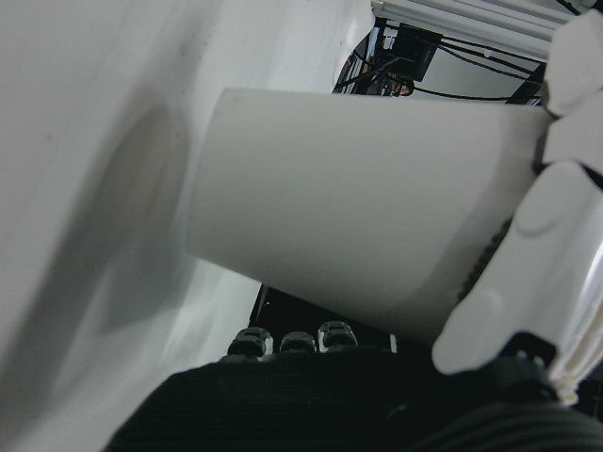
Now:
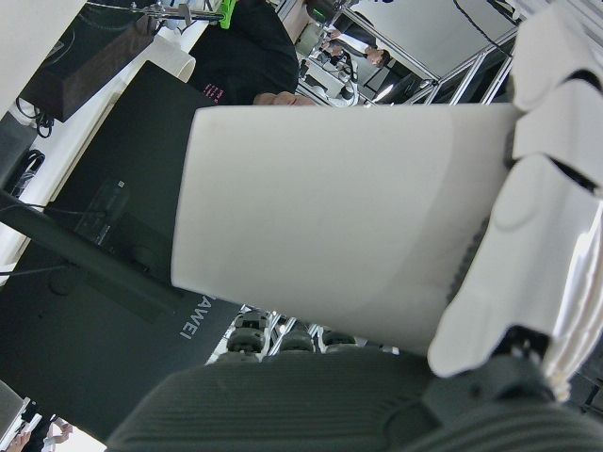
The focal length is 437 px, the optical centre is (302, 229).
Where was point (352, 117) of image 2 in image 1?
moved
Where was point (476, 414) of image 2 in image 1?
on the gripper
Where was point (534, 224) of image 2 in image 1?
moved
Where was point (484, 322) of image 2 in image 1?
moved
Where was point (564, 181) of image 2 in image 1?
moved
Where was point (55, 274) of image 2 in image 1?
out of view
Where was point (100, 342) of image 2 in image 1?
out of view
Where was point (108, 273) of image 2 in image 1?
out of view
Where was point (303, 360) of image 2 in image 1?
on the gripper
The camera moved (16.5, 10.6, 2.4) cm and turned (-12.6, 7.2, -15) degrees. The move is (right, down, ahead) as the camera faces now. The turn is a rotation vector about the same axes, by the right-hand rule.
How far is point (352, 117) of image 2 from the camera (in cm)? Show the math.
Same point in image 1: it moved, so can't triangulate
Estimated depth ≈ 11.6 cm
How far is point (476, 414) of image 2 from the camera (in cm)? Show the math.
Same point in image 1: it moves with the camera, so can't triangulate
Estimated depth ≈ 6.9 cm
